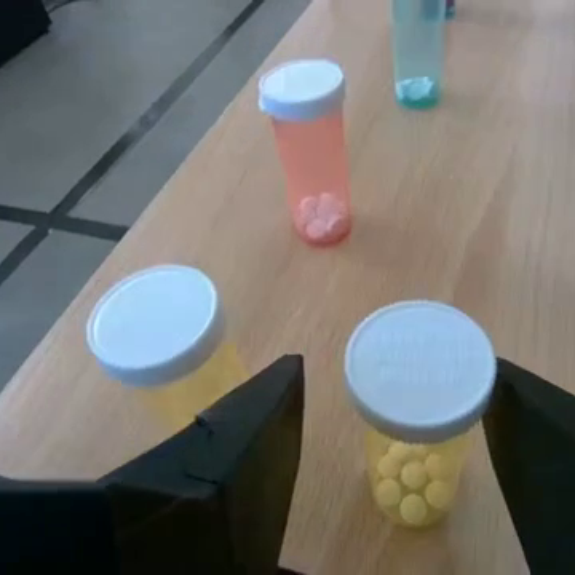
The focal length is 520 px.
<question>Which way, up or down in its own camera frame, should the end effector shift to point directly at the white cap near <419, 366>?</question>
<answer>In the camera picture, the jaws need to travel toward the white cap near <419, 366> by going up.</answer>
